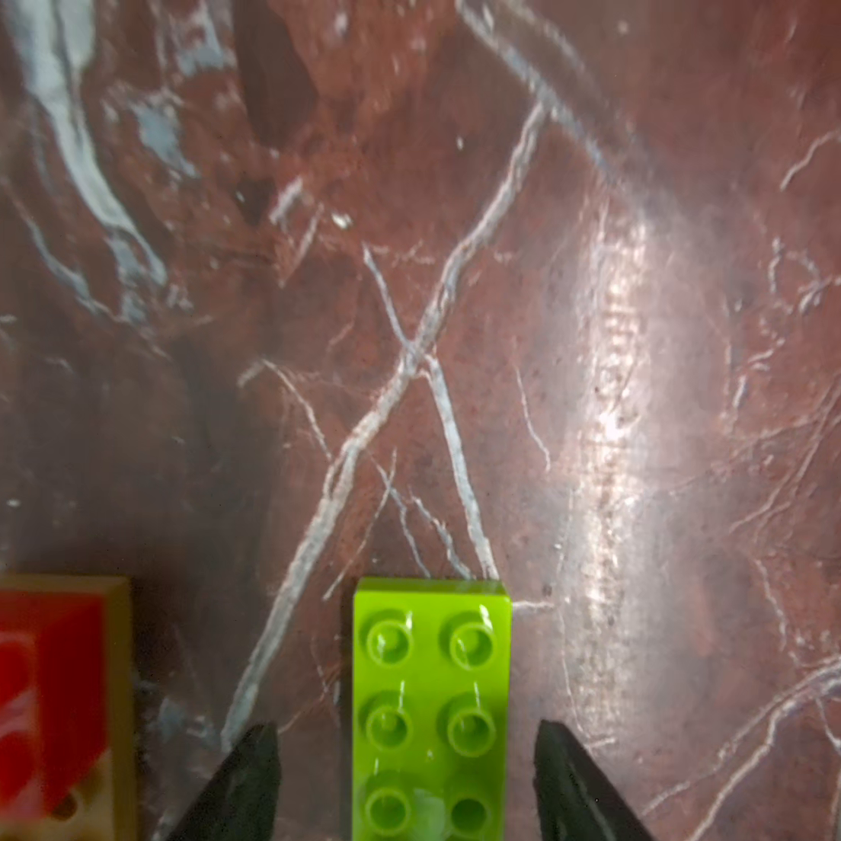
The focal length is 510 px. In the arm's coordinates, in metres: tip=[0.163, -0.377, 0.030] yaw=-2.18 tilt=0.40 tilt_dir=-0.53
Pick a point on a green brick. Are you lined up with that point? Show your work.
Green brick: at (430, 674)
Where the gripper would land: (405, 722)
Offset right in the image ≈ 0.005 m
Offset up in the image ≈ 0.008 m
Image right, in the arm's axes = (cos(yaw), sin(yaw)) = (cos(-2.18), sin(-2.18)) = (-0.572, -0.820)
Image up, in the arm's axes = (-sin(yaw), cos(yaw)) = (0.820, -0.572)
Move = offset right × image right + offset up × image up = 0.005 × (-0.572, -0.820) + 0.008 × (0.820, -0.572) = (0.004, -0.009) m
Target = tip + move = (0.163, -0.377) + (0.004, -0.009) = (0.167, -0.386) m
Length of the move = √(0.004² + (-0.009)²) = 0.010 m
Lined up (within 0.02 m)? 0.010 < 0.02, so yes
